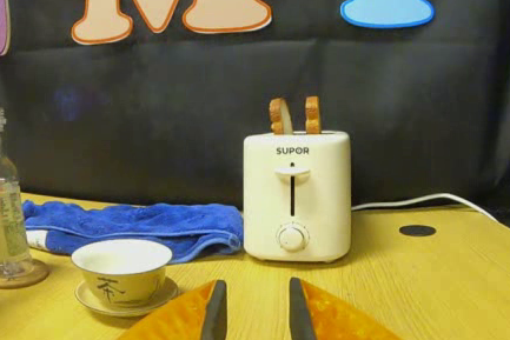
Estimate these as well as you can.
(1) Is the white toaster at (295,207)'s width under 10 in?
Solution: yep
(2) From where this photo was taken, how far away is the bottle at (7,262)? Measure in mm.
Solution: 301 mm
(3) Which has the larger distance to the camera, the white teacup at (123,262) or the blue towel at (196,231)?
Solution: the blue towel
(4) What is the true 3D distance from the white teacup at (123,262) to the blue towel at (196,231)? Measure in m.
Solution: 0.172 m
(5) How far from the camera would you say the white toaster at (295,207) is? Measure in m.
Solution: 0.405 m
